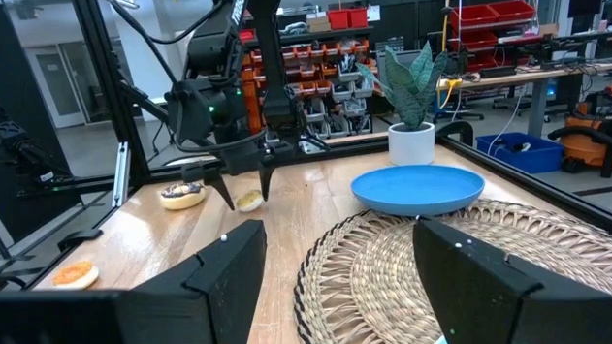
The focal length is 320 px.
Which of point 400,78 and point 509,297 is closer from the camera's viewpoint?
point 509,297

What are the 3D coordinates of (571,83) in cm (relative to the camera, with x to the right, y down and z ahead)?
(296.5, -98.5, 344.9)

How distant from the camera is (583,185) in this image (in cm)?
223.4

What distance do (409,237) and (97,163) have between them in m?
3.727

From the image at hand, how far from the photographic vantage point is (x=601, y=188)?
2160 mm

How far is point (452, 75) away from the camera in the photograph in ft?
8.426

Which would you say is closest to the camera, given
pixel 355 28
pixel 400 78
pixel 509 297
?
pixel 509 297

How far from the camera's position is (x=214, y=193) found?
0.648 meters

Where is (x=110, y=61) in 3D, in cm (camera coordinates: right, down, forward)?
(-40.3, -22.8, 64.7)

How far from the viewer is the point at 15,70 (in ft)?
8.291

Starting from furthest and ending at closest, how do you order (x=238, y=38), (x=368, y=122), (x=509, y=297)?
(x=368, y=122) → (x=238, y=38) → (x=509, y=297)

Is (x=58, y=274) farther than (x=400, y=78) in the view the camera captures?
No

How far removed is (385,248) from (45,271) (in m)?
0.472

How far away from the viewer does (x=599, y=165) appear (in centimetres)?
233.8

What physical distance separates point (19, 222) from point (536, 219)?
139.21 inches

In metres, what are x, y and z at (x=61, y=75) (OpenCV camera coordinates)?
(-3.265, -1.296, 4.202)

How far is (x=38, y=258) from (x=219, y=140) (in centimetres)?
278.5

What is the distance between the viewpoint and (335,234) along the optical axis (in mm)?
436

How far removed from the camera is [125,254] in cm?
46.1

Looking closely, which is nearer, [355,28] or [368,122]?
[355,28]

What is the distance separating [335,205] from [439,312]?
1.450 ft

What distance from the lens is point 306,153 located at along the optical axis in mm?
770

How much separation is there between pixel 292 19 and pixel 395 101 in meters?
2.043
